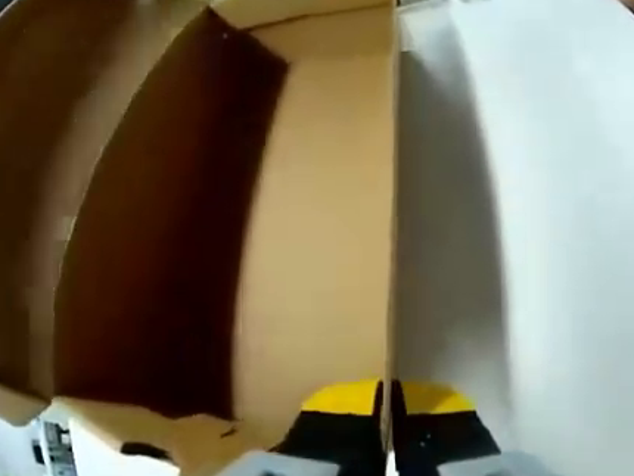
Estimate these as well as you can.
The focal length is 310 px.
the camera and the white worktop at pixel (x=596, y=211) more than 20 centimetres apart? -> Nope.
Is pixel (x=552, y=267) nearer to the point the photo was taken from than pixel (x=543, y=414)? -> Nope.
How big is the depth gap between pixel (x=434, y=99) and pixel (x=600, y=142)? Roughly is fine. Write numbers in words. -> Eight centimetres.
